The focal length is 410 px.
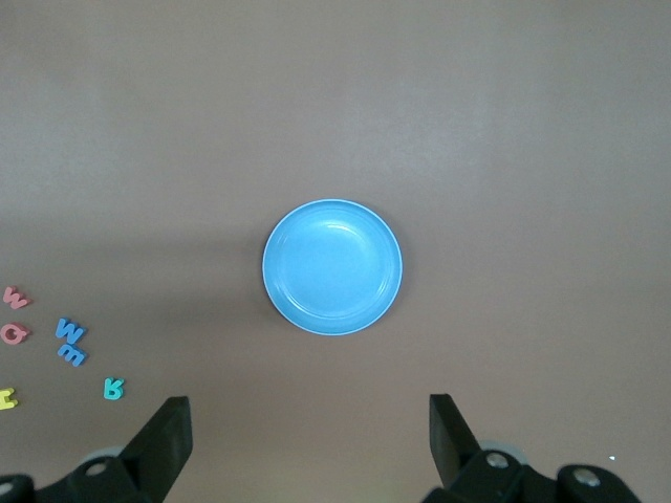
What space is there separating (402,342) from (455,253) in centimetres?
15.6

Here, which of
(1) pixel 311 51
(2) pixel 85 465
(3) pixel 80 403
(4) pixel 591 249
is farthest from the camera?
(3) pixel 80 403

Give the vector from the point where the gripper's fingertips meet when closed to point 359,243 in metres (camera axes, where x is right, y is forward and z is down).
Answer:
(0.042, 0.422, -0.073)

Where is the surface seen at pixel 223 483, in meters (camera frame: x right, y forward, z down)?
(-0.186, 0.659, 0.378)

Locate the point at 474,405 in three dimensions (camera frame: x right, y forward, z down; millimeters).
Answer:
(214, 631, 238)

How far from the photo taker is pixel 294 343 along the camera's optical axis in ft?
2.030

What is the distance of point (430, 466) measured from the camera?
25.53 inches

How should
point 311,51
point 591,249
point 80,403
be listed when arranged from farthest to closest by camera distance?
1. point 80,403
2. point 591,249
3. point 311,51

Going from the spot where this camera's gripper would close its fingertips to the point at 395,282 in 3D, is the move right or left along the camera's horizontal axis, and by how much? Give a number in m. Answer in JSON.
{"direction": "right", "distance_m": 0.094}

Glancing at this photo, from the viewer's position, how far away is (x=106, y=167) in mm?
580

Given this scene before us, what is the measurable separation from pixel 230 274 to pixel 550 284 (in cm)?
47.7

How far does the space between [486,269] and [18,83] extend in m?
0.717

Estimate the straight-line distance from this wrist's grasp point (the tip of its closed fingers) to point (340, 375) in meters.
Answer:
0.481

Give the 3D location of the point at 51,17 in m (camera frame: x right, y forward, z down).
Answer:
(-0.389, 0.549, -0.322)

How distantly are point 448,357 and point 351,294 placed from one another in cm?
18.0

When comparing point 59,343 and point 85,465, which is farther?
point 59,343

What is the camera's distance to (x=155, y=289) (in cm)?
60.8

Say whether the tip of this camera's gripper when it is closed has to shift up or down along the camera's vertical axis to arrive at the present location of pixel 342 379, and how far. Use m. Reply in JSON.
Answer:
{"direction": "down", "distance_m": 0.137}

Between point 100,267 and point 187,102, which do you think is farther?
point 100,267

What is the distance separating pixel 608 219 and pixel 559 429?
335mm

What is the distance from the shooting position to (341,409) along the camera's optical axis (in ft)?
2.084

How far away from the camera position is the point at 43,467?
0.658 meters

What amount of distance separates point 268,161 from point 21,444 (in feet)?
1.998

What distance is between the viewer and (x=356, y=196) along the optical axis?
582 mm

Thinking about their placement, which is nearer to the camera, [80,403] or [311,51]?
[311,51]

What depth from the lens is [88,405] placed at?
25.19 inches

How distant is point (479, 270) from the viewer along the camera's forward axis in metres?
0.598
